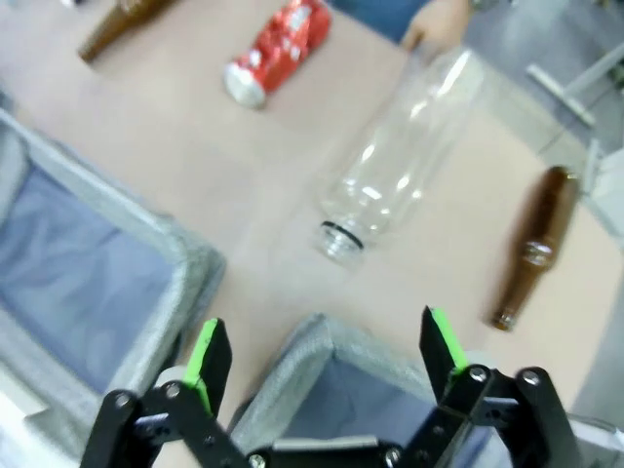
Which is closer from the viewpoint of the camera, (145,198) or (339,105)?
(145,198)

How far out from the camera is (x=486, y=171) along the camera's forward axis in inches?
13.99

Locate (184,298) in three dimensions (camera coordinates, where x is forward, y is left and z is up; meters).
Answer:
(0.226, 0.085, -0.039)

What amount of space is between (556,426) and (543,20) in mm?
2234

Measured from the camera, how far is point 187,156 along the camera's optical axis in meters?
0.327

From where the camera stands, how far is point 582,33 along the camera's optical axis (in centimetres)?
144.3

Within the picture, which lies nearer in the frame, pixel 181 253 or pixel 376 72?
pixel 181 253

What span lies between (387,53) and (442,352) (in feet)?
1.169

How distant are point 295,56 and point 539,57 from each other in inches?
68.53

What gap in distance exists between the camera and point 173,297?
20.6 cm

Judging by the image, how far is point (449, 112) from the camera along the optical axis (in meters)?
0.359

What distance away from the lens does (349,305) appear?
32.4cm

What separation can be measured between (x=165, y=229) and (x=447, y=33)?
1.519 ft

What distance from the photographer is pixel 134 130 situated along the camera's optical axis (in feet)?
1.064

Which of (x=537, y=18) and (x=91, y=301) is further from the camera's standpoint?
(x=537, y=18)

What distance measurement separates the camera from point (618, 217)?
1.140m

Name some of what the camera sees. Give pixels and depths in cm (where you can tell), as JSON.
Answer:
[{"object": "red can", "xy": [278, 49], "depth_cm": 29.9}, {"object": "large clear bottle", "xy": [406, 150]}]

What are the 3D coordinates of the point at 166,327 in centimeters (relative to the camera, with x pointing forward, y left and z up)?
(20.9, 9.3, -5.5)
